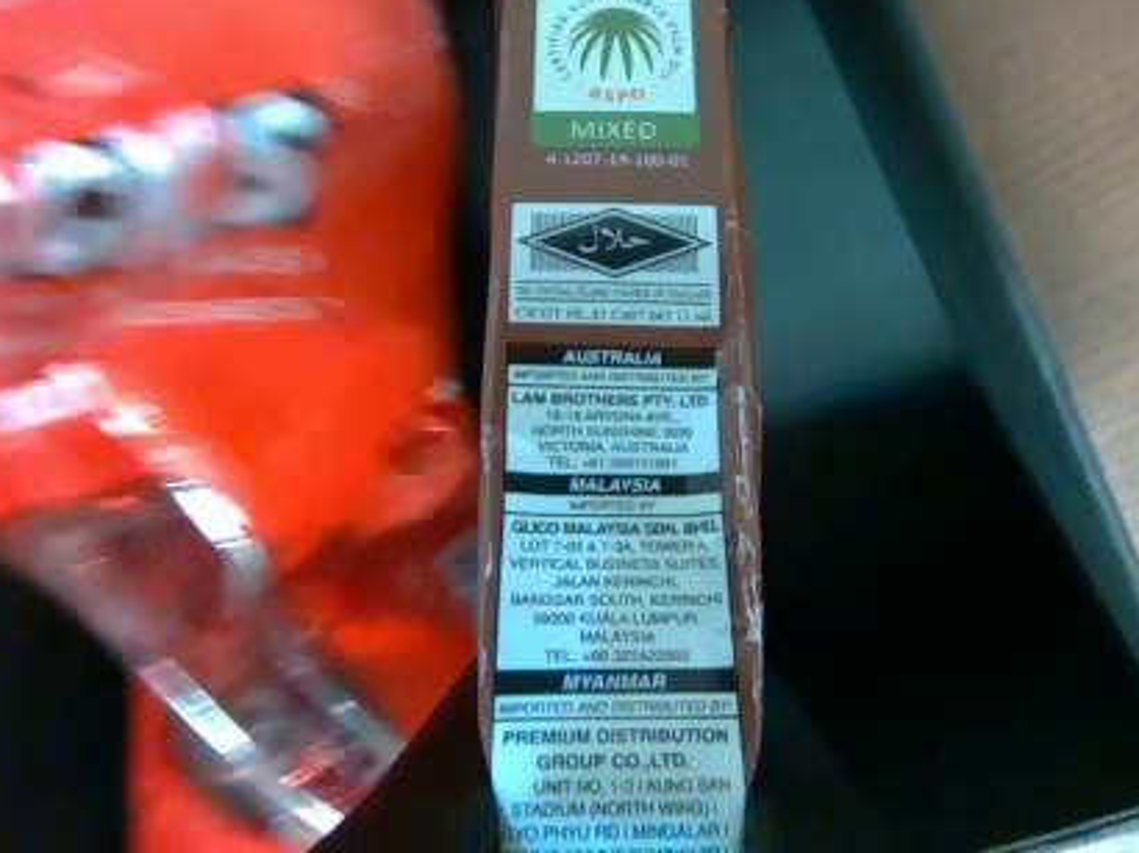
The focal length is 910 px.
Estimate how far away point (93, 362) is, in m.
0.122
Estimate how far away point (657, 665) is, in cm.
6.8
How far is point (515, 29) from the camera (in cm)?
8.8
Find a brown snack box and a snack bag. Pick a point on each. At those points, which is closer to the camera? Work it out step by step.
Brown snack box: at (620, 398), depth ≈ 7.5 cm
Snack bag: at (95, 173), depth ≈ 12.4 cm
Comparison: 7.5 < 12.4
Closer: brown snack box
